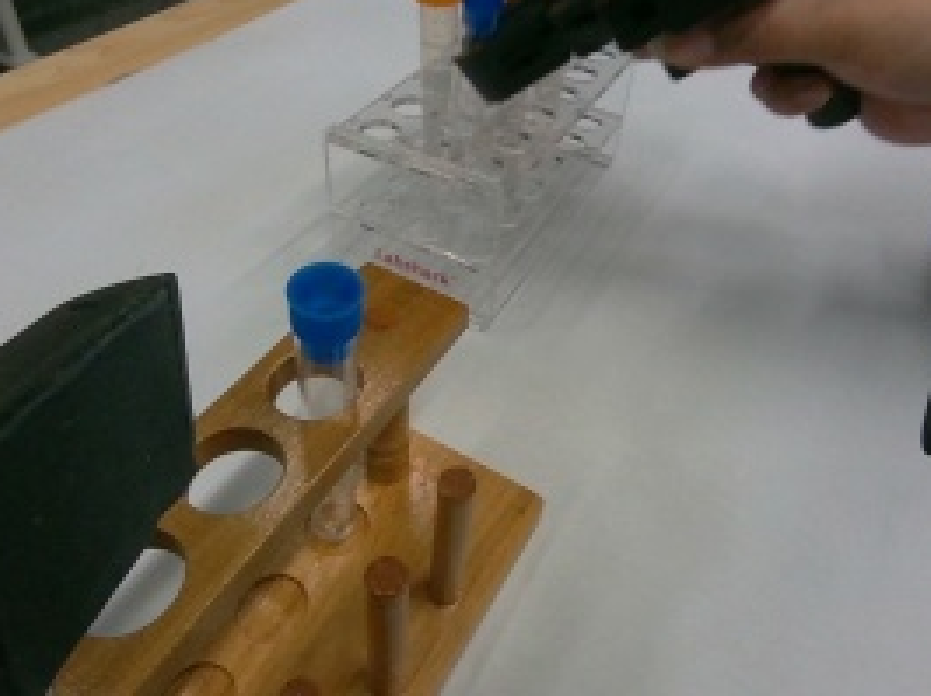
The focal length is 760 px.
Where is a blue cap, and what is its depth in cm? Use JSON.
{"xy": [323, 288], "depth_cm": 16.5}
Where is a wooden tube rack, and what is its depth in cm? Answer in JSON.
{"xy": [260, 627], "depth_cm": 21.1}
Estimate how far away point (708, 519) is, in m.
0.264
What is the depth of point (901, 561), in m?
0.257
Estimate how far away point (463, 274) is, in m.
0.321
